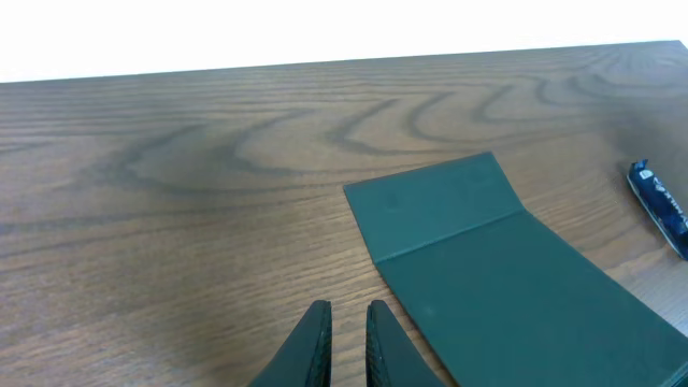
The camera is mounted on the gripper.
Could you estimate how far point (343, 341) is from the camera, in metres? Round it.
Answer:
Around 0.27 metres
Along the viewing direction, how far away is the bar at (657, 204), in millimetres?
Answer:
Around 448 millimetres
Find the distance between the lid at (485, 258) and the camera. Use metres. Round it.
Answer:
Around 0.33 metres
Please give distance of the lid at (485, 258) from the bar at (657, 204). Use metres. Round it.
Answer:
Around 0.30 metres
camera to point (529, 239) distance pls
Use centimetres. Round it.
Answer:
Around 35 centimetres
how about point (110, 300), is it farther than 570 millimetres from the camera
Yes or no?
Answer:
No
